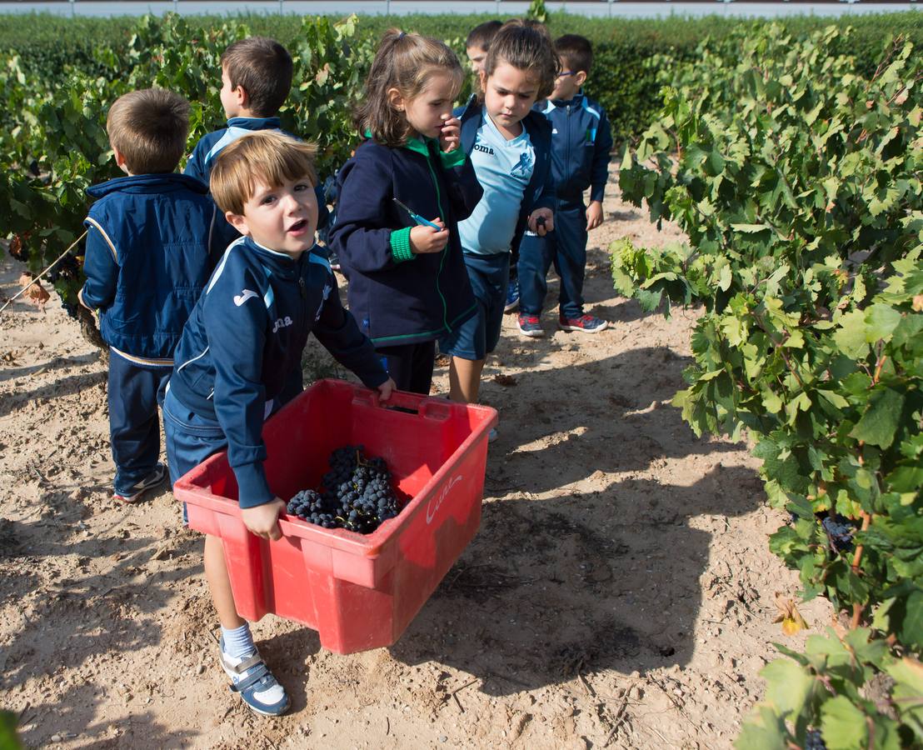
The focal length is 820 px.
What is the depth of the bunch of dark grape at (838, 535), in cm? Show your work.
Edges: (838, 515), (838, 551)
True size ~ 12.0 cm
Size in pixels = 551 - 515 = 36 px
Depth = focal length * true size / size in pixels = 820 * 12.0 / 36 = 273.3 cm
